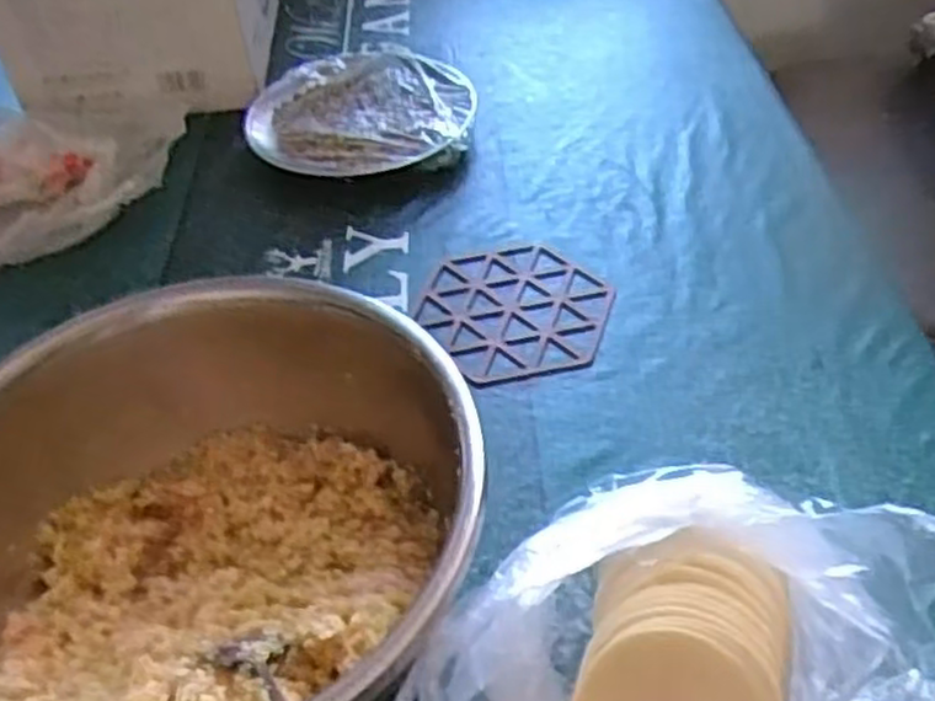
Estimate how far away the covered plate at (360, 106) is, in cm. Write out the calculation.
Edges: (243, 124), (478, 104)
Physical span ≈ 20.3 cm
Span in the image = √((478 − 243)² + (124 − 104)²) = 236 px
Focal length ≈ 910 px
Distance = focal length × physical span / span in the image = 910 × 20.3 / 236 = 78.3 cm
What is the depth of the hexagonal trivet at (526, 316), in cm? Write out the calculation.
Edges: (419, 323), (613, 290)
Physical span ≈ 13.1 cm
Span in the image = √((613 − 419)² + (323 − 290)²) = 197 px
Distance = focal length × physical span / span in the image = 910 × 13.1 / 197 = 60.5 cm
